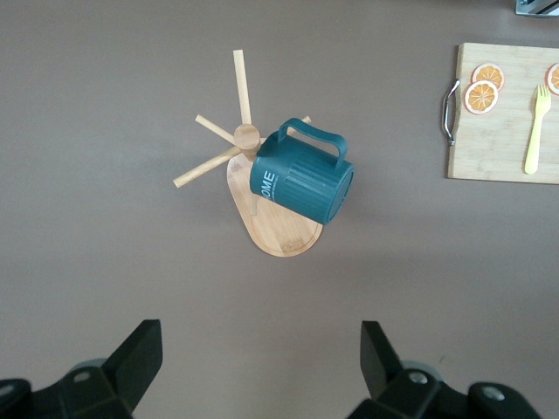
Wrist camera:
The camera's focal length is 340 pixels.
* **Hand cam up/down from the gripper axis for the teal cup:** up
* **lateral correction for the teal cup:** right
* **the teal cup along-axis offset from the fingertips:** 19.7 cm
